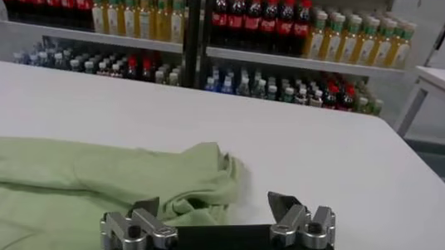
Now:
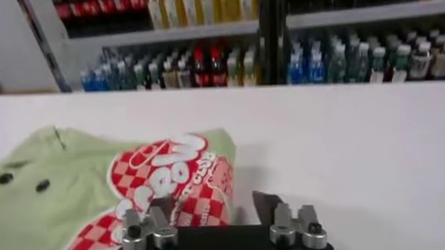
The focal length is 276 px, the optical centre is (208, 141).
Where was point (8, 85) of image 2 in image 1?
out of view
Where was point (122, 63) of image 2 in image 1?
[59, 54]
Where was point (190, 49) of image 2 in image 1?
[126, 56]
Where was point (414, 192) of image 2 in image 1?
[199, 142]
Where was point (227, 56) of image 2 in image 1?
[157, 69]
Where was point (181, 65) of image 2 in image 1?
[115, 67]
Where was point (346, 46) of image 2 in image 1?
[250, 80]
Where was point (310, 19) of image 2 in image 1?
[223, 52]
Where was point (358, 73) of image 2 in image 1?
hidden
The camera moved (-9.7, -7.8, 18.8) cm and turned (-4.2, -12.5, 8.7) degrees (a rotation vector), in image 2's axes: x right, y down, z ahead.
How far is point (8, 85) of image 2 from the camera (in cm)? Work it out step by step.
In image 1: out of view, so can't triangulate
Depth by eye: about 229.1 cm
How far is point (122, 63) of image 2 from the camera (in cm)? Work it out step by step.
In image 1: (59, 54)
Lens distortion: small
Without the rotation = (59, 54) rotated by (4.2, 12.5, -8.7) degrees = (115, 58)
Shift in x = 115 - 122 = -7 px, too small to triangulate
Depth by eye: about 128.8 cm
